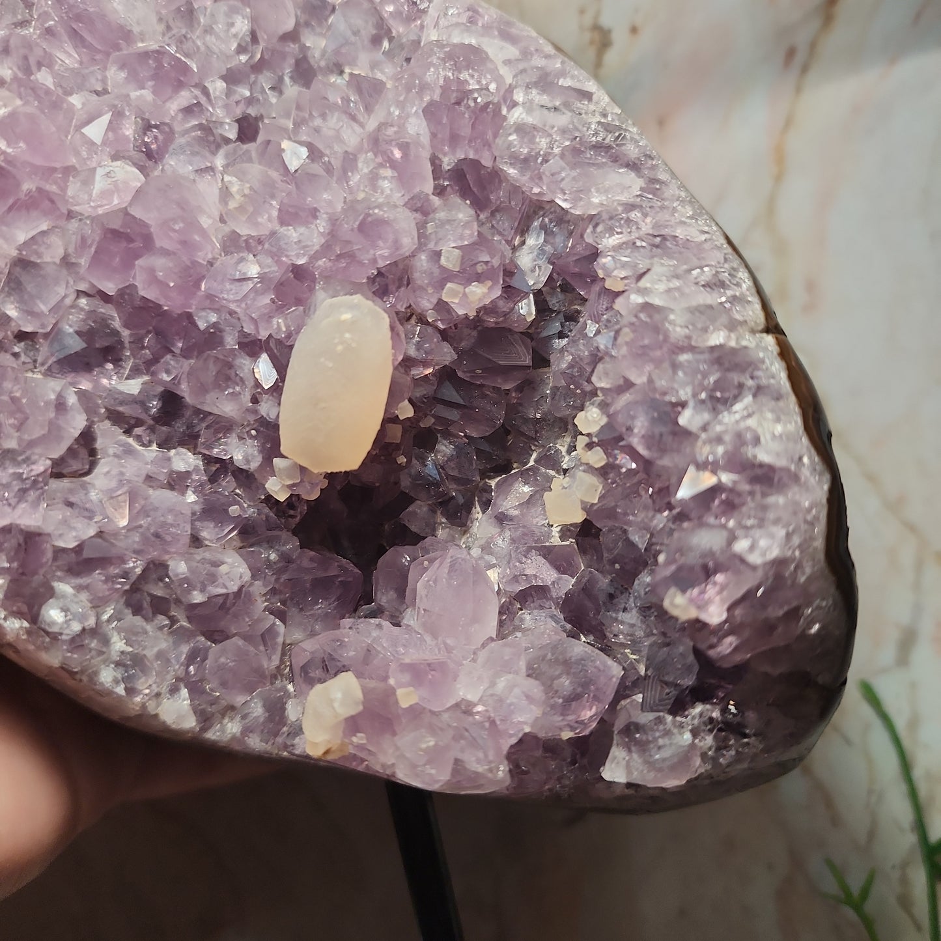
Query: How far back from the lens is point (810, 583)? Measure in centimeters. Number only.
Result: 20.1
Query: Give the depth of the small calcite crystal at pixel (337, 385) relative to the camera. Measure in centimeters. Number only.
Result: 19.9
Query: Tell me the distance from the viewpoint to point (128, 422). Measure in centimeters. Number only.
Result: 21.6
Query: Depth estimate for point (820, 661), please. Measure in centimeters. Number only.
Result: 20.7
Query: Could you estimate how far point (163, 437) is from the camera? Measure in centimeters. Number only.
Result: 21.7
